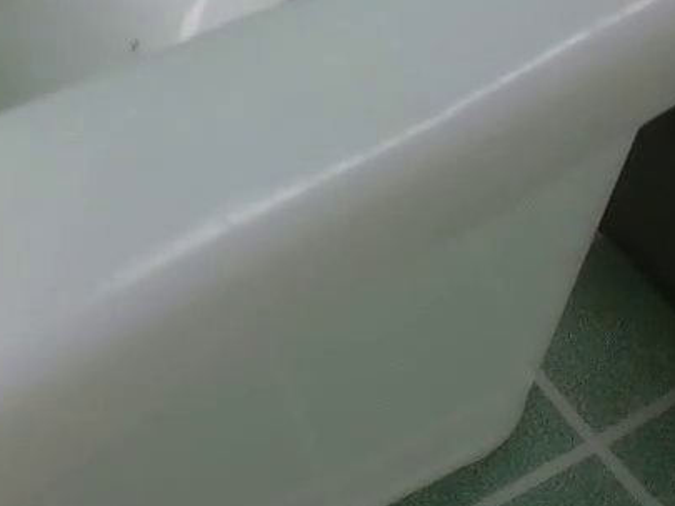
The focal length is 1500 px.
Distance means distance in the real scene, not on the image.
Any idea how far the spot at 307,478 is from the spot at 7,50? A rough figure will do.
140mm
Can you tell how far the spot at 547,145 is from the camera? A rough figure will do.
155mm
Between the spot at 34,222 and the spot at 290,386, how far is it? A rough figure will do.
85mm
